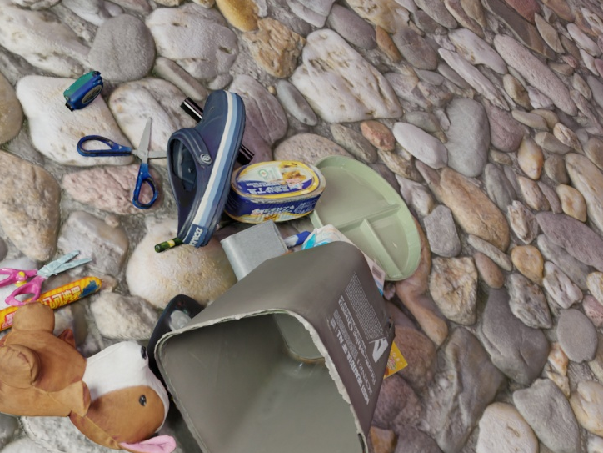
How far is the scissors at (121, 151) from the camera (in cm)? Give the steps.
Opposite edges: (77, 151), (164, 152)
Physical size across the line of sight ≈ 11.7 cm
Size in the image = √((164 - 77)² + (152 - 151)²) = 87 px
Focal length ≈ 760 px
Distance = focal length × physical size / size in the image = 760 × 11.7 / 87 = 102.2 cm
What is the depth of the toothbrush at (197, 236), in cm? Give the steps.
Opposite edges: (153, 247), (237, 224)
Physical size across the line of sight ≈ 11.6 cm
Size in the image = √((237 - 153)² + (247 - 224)²) = 87 px
Distance = focal length × physical size / size in the image = 760 × 11.6 / 87 = 101.3 cm
